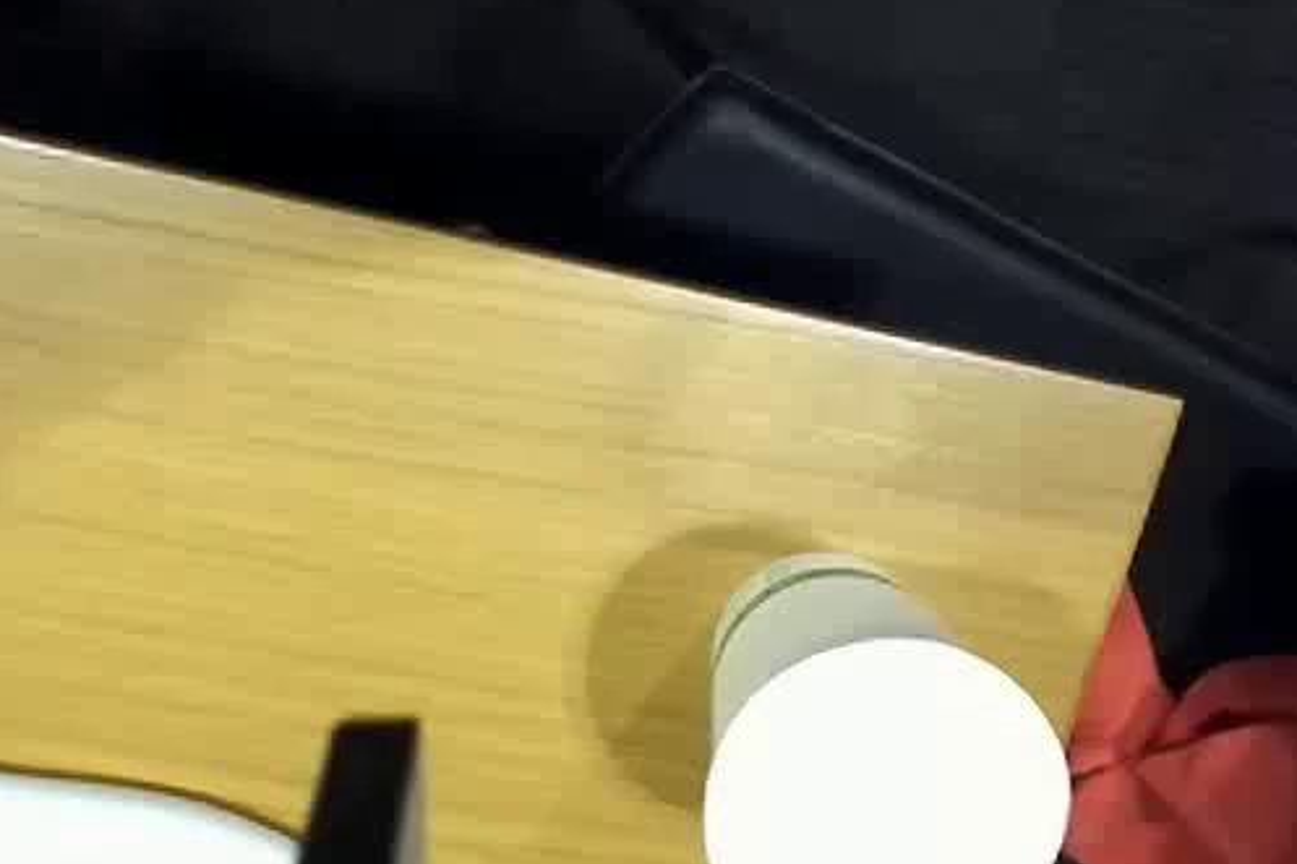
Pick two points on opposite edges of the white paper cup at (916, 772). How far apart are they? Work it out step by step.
Real size: about 8.9 cm
Edge pixels: (709, 760), (1068, 782)
Apparent size = sqrt((1068 - 709)^2 + (782 - 760)^2) = 360 px
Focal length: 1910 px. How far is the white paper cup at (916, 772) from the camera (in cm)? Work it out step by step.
Distance = focal length * real size / apparent size = 1910 * 8.9 / 360 = 47.2 cm
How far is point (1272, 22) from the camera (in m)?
1.27
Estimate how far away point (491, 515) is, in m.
0.54
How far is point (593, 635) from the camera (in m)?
0.55
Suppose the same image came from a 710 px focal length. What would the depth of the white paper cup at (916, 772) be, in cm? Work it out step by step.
Distance = focal length * real size / apparent size = 710 * 8.9 / 360 = 17.6 cm
